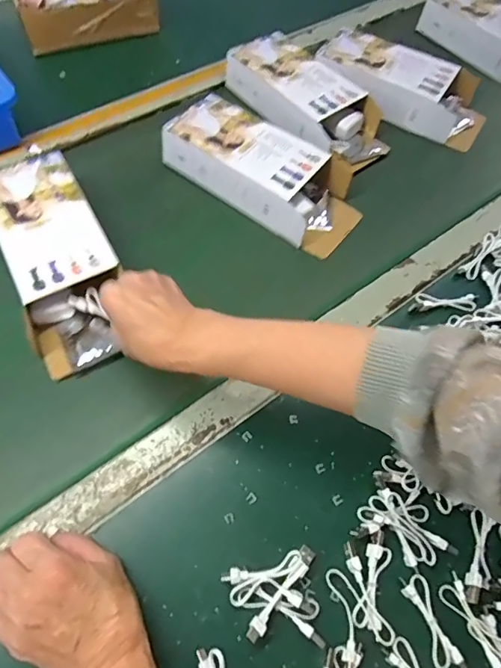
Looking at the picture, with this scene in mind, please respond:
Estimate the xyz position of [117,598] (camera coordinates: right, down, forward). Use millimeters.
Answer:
(-96, 191, 339)

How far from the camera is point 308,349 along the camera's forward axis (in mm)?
349

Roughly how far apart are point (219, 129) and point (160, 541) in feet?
1.553

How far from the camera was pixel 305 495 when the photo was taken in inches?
16.45

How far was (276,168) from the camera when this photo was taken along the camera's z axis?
56.0cm

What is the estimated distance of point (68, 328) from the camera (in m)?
0.494

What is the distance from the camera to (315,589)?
1.244 ft

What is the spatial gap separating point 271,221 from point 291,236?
0.031 metres

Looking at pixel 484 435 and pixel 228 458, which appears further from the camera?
pixel 228 458

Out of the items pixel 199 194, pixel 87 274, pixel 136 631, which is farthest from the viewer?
pixel 199 194

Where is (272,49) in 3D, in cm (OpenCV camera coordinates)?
(3.2, -40.7, 67.2)

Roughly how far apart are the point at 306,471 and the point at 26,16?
735 millimetres

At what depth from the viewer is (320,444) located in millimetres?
439

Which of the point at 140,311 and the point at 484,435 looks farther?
the point at 140,311

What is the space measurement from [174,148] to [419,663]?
1.894ft

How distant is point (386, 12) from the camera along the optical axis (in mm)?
811

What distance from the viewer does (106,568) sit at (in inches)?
13.77

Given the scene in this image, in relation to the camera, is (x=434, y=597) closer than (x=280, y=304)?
Yes

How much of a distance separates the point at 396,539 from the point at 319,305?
12.92 inches

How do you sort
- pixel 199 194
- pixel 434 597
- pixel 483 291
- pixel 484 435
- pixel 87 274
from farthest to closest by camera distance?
pixel 199 194 > pixel 483 291 > pixel 87 274 > pixel 434 597 > pixel 484 435

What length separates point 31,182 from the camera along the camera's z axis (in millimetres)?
522

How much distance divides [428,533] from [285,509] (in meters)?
0.120

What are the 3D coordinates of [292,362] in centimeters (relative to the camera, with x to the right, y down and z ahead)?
(3.1, 2.1, 35.1)
